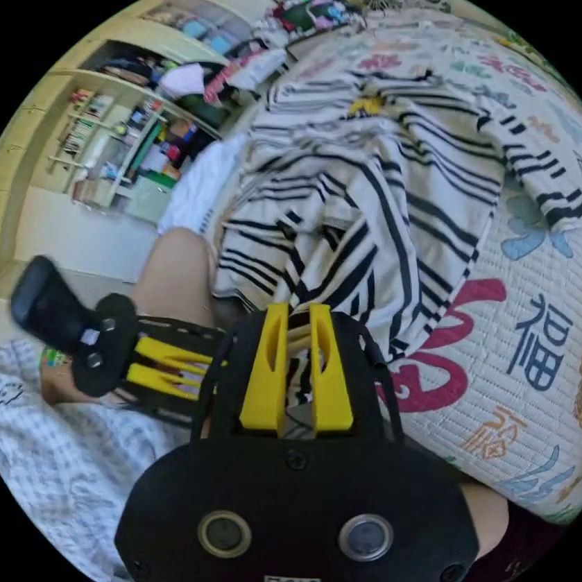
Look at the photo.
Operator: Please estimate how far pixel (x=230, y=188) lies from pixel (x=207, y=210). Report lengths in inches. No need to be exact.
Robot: 4 inches
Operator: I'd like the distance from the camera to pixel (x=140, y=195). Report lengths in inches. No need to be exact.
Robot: 66 inches
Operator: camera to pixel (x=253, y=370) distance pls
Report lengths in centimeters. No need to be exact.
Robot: 7 centimeters
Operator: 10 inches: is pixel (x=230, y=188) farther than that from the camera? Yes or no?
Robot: Yes
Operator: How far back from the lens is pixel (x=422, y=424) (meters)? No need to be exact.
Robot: 0.16 meters
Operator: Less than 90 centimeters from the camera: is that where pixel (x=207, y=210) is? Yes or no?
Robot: Yes
